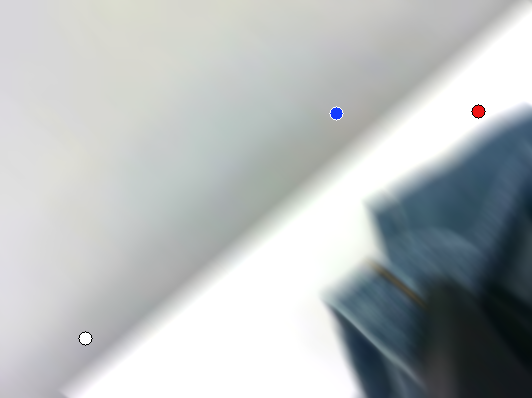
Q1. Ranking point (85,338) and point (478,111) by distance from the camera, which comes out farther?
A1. point (85,338)

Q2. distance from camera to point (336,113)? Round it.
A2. 41 centimetres

